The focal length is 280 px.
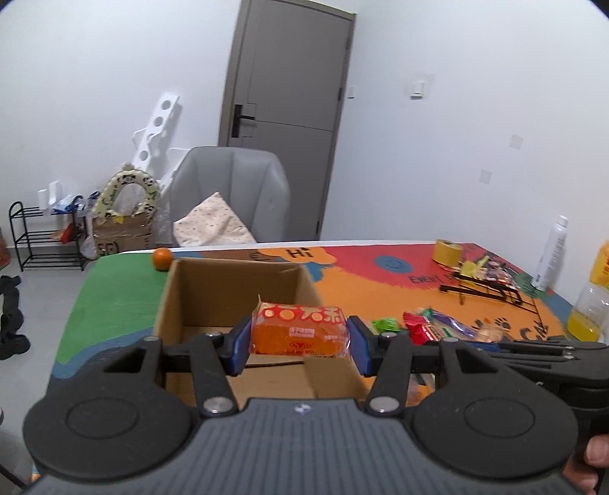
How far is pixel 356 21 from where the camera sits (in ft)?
5.308

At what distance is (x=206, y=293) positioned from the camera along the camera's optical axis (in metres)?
0.335

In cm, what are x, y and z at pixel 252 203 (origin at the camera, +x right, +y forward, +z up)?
(-19.7, 112.6, 20.5)

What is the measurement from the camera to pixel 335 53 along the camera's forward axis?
5.695 ft

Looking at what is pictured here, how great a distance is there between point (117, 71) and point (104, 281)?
1.748m

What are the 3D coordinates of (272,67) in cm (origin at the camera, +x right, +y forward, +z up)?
(-20.4, 165.5, 129.2)

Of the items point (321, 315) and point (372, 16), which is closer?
point (321, 315)

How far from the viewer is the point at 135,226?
149.5 centimetres

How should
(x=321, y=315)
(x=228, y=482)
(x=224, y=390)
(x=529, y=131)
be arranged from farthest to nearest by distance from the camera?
(x=529, y=131)
(x=321, y=315)
(x=224, y=390)
(x=228, y=482)

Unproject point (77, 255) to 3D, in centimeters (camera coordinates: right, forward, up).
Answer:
(-158.5, 155.0, -0.5)

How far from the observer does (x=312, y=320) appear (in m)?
0.135

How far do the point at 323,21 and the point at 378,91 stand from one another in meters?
0.785

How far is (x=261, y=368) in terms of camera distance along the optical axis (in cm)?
30.2

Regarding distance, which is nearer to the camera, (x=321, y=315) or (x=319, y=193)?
(x=321, y=315)

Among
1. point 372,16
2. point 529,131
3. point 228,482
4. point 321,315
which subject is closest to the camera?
point 228,482

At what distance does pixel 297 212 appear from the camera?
7.308 feet

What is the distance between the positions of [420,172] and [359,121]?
70.7 centimetres

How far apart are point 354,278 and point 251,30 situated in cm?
187.7

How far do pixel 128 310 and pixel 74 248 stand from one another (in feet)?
5.984

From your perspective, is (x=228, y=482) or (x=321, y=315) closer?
(x=228, y=482)

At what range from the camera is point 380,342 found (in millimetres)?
105

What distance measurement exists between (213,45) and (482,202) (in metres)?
1.830

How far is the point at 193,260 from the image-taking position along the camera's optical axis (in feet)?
1.029
